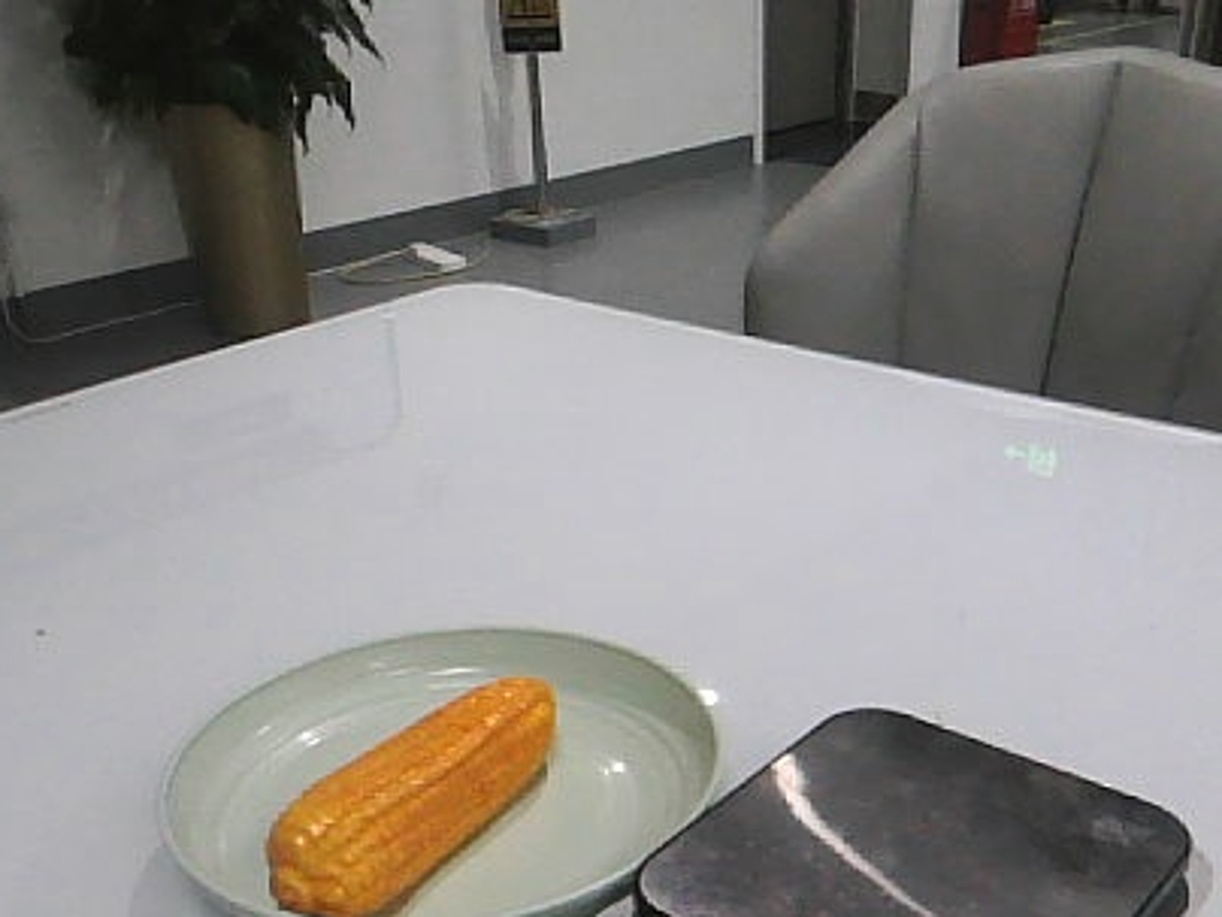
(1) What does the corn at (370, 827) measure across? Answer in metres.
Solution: 0.044 metres
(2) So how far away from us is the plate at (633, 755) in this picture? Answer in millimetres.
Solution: 573 millimetres
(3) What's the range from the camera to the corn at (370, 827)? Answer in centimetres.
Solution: 47.7 centimetres
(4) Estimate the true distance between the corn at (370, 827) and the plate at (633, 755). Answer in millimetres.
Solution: 125 millimetres
